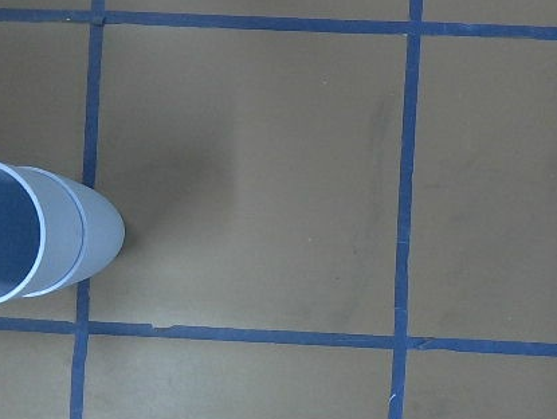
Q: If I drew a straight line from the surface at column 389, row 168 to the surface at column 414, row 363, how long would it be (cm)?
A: About 14.7 cm, straight-line.
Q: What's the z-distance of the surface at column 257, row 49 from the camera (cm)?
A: Roughly 47.9 cm from the viewpoint.
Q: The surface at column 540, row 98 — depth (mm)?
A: The camera is 453 mm from the surface at column 540, row 98.
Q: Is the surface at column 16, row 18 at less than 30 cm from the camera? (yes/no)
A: No.
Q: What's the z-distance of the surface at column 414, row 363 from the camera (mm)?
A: The surface at column 414, row 363 sits about 456 mm away.
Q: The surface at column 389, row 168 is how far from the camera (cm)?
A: Maybe 46.4 cm.
